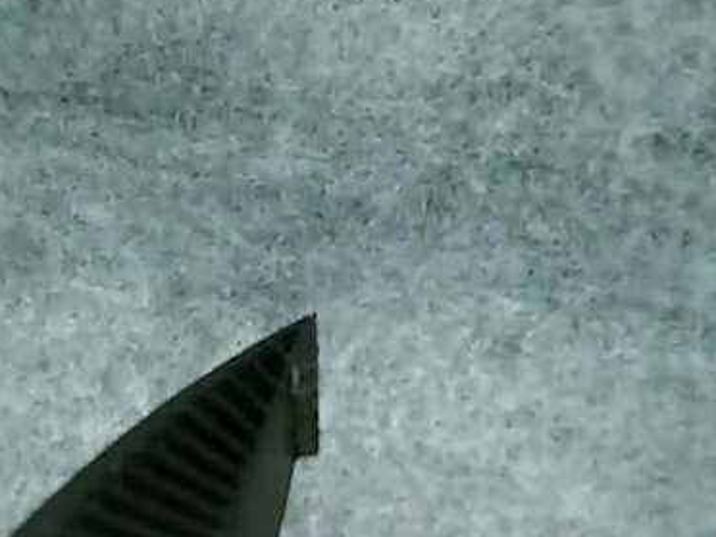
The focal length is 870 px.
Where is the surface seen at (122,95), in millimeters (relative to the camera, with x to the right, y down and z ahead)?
(-36, -27, 134)

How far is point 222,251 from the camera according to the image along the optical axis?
13.6 cm

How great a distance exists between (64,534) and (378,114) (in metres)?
0.07

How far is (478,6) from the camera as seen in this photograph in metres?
0.13

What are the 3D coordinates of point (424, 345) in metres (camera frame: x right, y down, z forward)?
(0.010, 0.012, 0.135)

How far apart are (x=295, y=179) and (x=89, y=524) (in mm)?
62

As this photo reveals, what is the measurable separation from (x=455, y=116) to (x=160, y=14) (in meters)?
0.05

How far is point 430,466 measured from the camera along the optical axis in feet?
0.45

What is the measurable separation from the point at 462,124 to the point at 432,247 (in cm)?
1.9

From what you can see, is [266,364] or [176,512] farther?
[266,364]

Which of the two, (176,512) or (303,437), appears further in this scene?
(303,437)

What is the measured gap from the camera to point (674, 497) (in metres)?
0.14

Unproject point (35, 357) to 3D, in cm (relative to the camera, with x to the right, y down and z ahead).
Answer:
(-5.2, 1.4, 14.1)

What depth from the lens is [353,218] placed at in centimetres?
13.3

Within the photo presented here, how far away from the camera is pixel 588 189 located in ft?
0.42

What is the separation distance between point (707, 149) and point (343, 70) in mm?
55

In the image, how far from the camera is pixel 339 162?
0.13 m

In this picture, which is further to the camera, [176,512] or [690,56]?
[690,56]

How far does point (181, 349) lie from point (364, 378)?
0.096ft

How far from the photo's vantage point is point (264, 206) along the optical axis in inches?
5.28

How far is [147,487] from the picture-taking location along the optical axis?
9.4 centimetres
